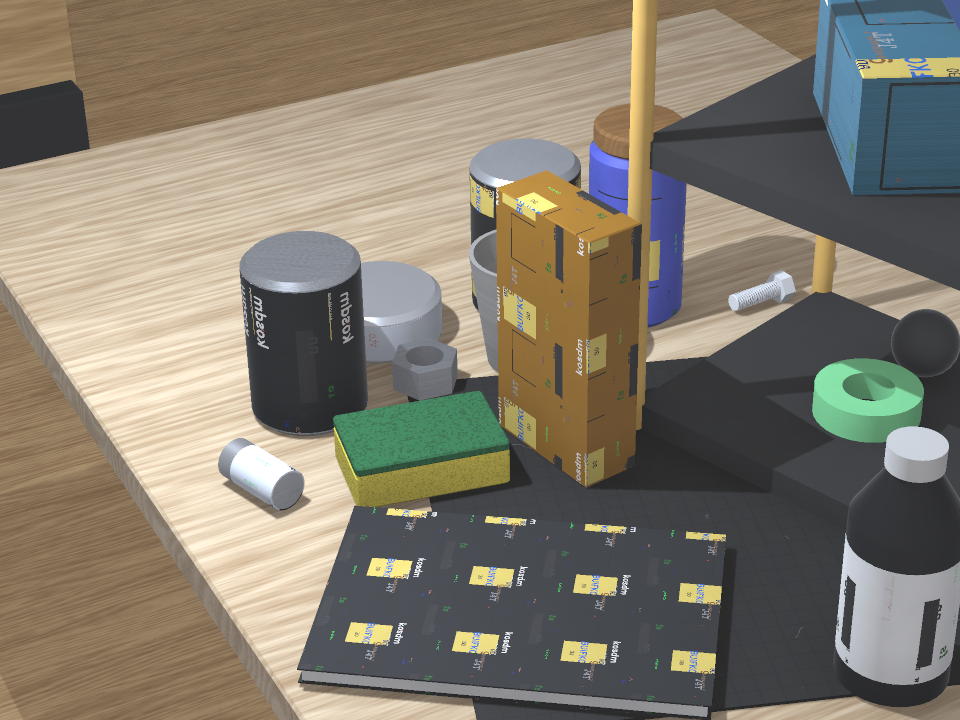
Q: Tell me the distance from the viewpoint to the ball @ (x=925, y=342).
A: About 1.248 m
Q: distance camera the book @ (x=521, y=612)
A: About 1.092 m
Q: The box @ (x=568, y=325): less than 0.69 m from camera? Reply YES or NO.
A: NO
Q: Say whether pixel (x=39, y=66) is located less than 7 m from the camera that shot this. Reply YES or NO.
A: YES
Q: Work out how far the battery @ (x=261, y=474) is from the camera's viewpoint.
A: About 1.188 m
